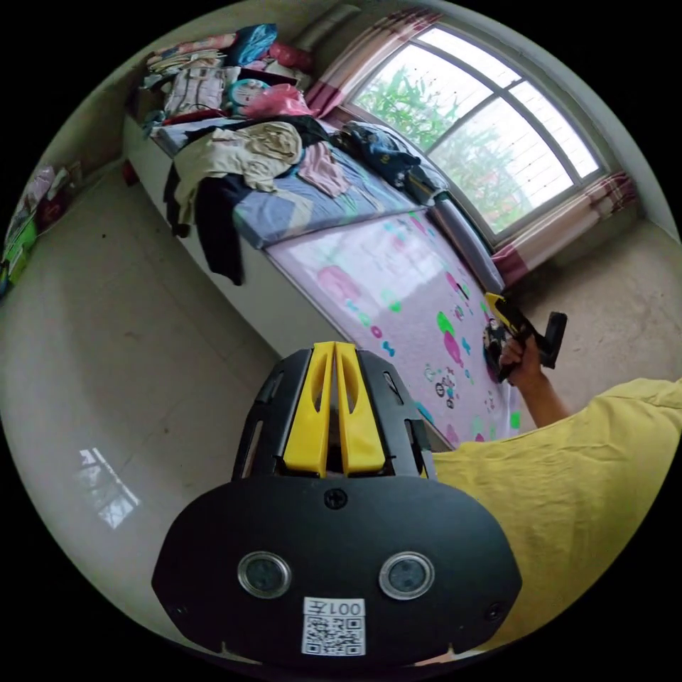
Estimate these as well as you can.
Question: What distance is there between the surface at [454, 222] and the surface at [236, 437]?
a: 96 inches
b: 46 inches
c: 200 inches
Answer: a: 96 inches

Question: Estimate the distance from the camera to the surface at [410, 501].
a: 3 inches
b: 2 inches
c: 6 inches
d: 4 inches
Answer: b: 2 inches

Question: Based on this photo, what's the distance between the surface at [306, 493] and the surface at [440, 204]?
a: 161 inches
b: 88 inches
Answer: b: 88 inches

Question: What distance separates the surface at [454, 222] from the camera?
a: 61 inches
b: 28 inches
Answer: a: 61 inches

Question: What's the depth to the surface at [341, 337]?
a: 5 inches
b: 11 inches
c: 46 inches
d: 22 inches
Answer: d: 22 inches

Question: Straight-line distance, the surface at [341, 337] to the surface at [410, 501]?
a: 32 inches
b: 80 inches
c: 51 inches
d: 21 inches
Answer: d: 21 inches

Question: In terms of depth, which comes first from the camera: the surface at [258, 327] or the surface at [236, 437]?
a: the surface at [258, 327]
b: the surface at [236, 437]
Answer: a: the surface at [258, 327]

